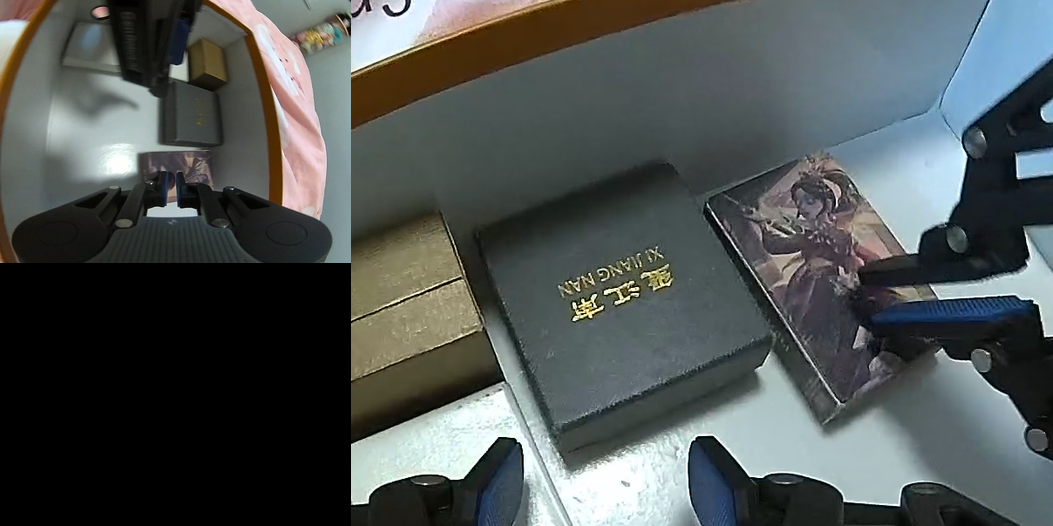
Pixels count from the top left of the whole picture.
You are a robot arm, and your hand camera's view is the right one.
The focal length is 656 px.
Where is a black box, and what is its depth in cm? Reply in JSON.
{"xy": [621, 309], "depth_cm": 18.5}
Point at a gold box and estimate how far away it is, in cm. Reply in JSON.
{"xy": [377, 318], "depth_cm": 17.6}
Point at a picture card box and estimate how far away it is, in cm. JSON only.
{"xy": [813, 283], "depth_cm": 20.0}
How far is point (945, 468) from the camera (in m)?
0.195
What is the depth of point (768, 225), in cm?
21.2
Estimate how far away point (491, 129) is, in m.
0.181
